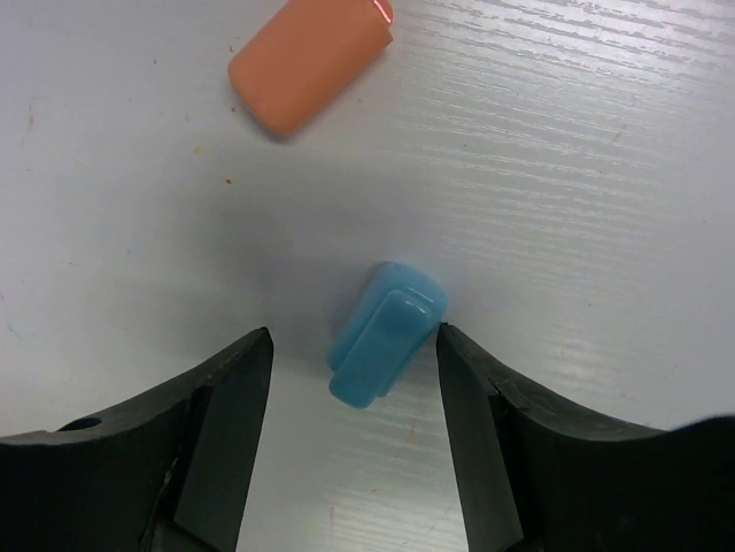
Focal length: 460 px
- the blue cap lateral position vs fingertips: right 1.5 centimeters
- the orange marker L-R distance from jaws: left 0.7 centimeters
